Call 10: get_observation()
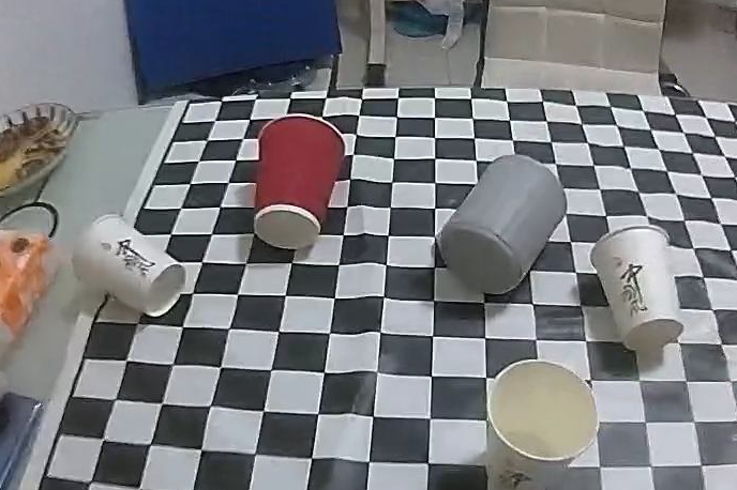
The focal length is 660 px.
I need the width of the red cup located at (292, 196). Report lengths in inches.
3
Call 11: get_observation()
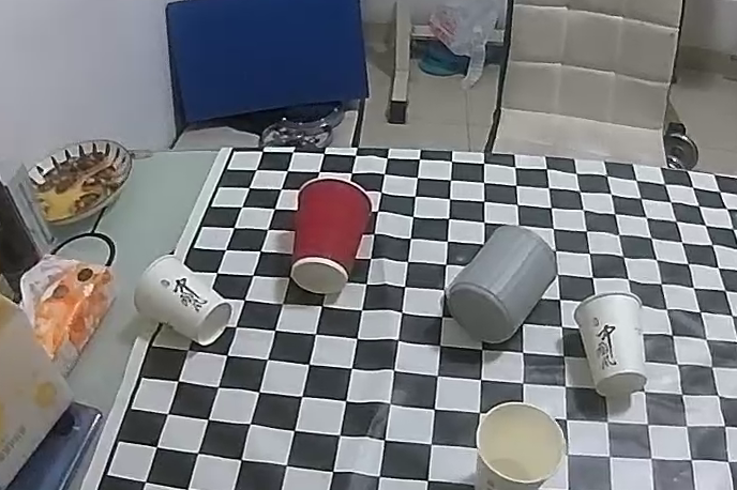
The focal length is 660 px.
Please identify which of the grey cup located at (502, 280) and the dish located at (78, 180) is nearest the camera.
grey cup
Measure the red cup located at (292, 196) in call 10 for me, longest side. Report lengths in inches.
5
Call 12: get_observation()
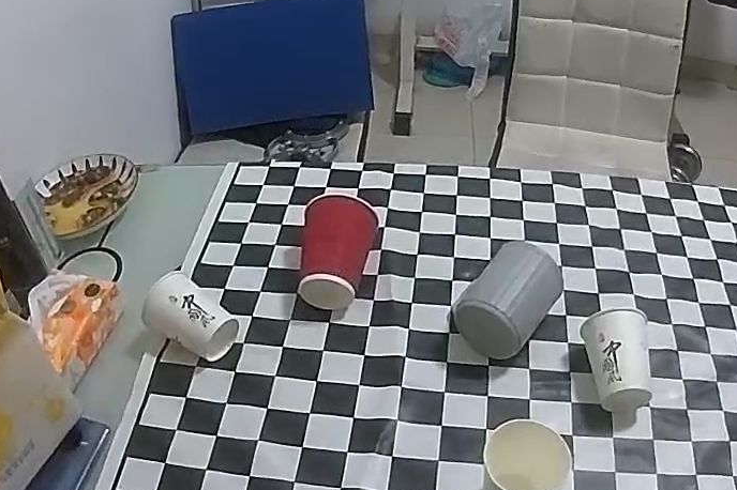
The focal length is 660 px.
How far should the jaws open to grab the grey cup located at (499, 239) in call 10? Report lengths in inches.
3
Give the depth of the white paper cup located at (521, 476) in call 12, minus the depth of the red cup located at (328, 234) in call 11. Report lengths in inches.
-8
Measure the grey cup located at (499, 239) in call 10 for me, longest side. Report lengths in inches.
5
